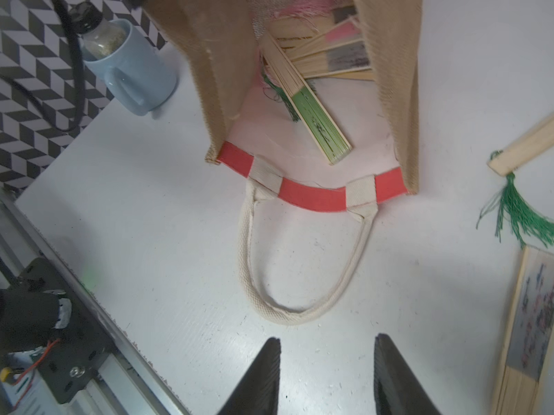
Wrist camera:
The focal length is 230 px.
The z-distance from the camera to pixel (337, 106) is 0.330 metres.
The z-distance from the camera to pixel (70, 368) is 0.294 metres.
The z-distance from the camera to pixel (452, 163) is 0.255 metres.
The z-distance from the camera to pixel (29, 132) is 0.454 metres.
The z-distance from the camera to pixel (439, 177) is 0.254 metres.
